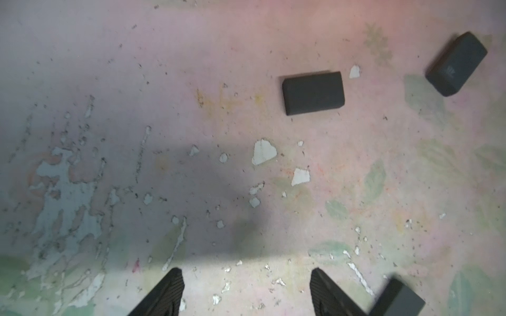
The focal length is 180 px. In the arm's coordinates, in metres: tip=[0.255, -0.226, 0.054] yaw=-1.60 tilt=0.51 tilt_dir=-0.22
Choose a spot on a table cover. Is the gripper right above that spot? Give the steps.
Table cover: pixel (82, 82)
Going straight down, the gripper lands at: (243, 238)
Offset right in the image ~ -0.116 m
Offset up in the image ~ 0.109 m
Image right, in the arm's axes = (cos(yaw), sin(yaw)) = (cos(-1.60), sin(-1.60)) = (-0.029, -1.000)
Image up, in the arm's axes = (-sin(yaw), cos(yaw)) = (1.000, -0.029)
Move = offset right * image right + offset up * image up = -0.116 * (-0.029, -1.000) + 0.109 * (1.000, -0.029) = (0.112, 0.113) m
Target = tip + move = (0.255, -0.226) + (0.112, 0.113) = (0.367, -0.113) m
Length of the move = sqrt(0.112**2 + 0.113**2) = 0.159 m
Lined up (within 0.02 m)? 0.159 >= 0.02, so no
